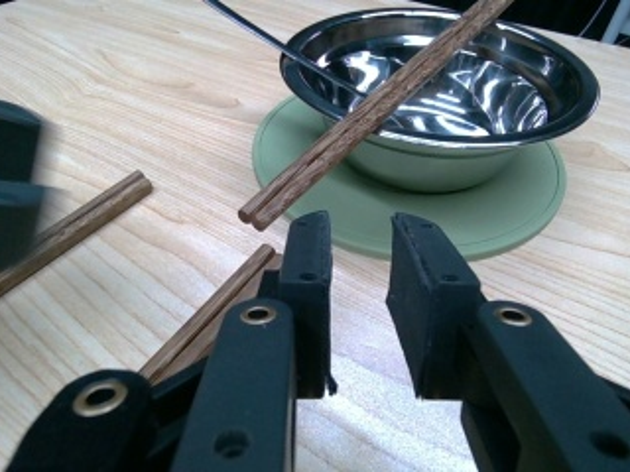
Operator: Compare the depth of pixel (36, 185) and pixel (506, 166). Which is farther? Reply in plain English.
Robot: Of pixel (36, 185) and pixel (506, 166), the one farther from the camera is pixel (506, 166).
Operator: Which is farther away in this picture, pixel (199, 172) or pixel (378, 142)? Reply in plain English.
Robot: Given pixel (199, 172) and pixel (378, 142), the farther one from the lens is pixel (199, 172).
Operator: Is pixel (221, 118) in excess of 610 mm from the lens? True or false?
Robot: False.
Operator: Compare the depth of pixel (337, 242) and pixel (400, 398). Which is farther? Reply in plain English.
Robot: Given pixel (337, 242) and pixel (400, 398), the farther one from the lens is pixel (337, 242).
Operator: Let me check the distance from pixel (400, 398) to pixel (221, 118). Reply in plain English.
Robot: The direct distance between pixel (400, 398) and pixel (221, 118) works out to 188 mm.
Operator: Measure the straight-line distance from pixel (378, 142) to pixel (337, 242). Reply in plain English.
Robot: The segment joining pixel (378, 142) and pixel (337, 242) has a length of 47 mm.
